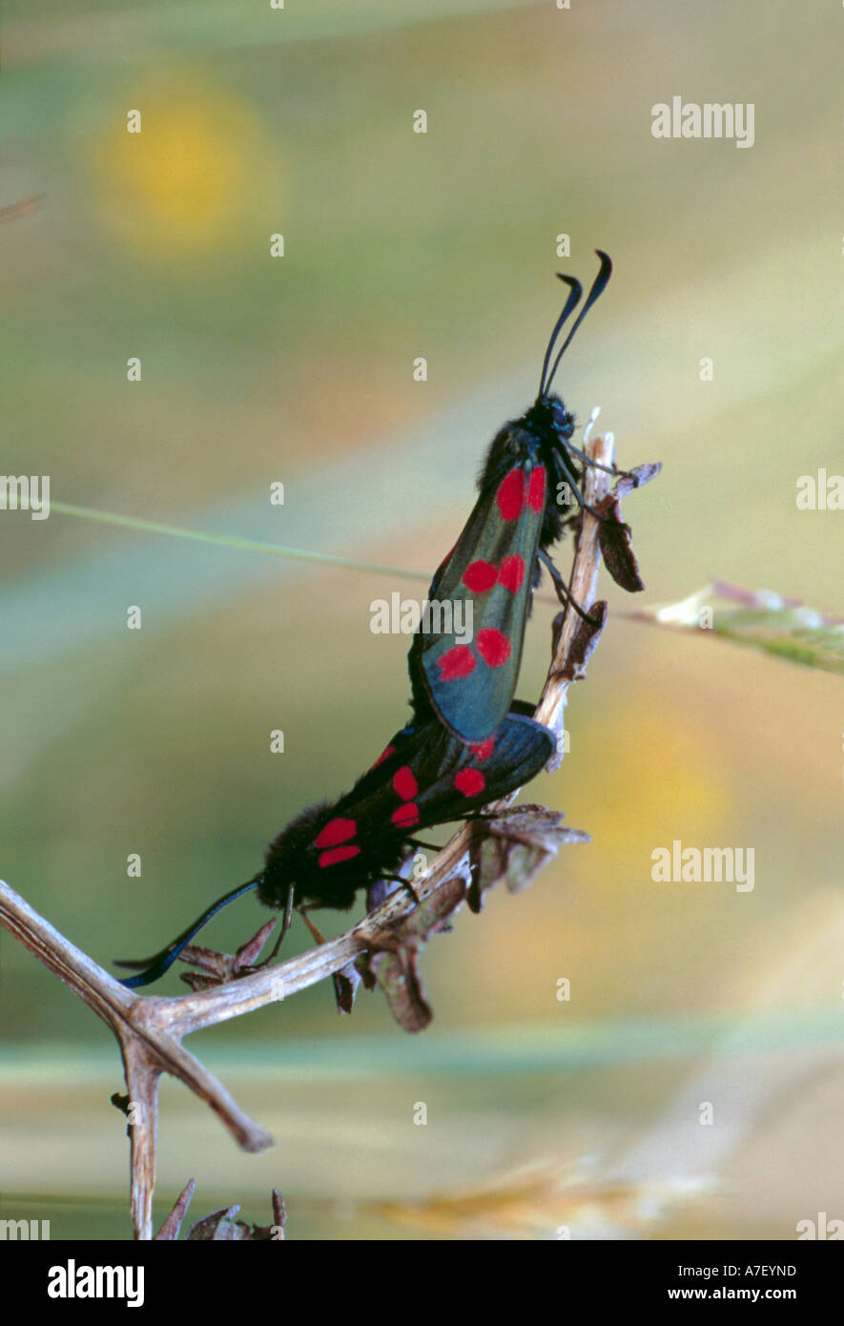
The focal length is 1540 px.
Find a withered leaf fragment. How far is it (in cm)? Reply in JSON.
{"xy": [407, 955], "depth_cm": 7.0}
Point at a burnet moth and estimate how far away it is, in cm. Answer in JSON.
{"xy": [504, 551], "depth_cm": 8.1}
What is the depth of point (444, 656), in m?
0.079
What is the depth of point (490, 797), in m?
0.078
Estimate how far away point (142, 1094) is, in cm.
7.0
